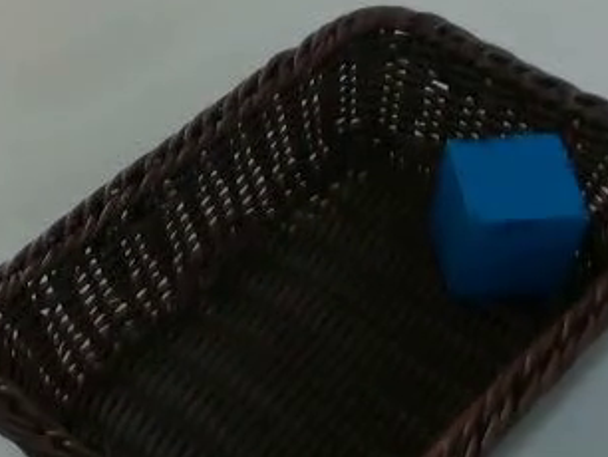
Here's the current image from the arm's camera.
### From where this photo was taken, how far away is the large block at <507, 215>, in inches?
19.9 in.

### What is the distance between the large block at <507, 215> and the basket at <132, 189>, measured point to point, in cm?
15.5 cm.

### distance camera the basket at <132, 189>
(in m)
0.501 m.

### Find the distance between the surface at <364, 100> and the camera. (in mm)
598 mm.

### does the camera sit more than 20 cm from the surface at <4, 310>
Yes.

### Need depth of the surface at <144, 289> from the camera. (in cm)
52.1 cm.

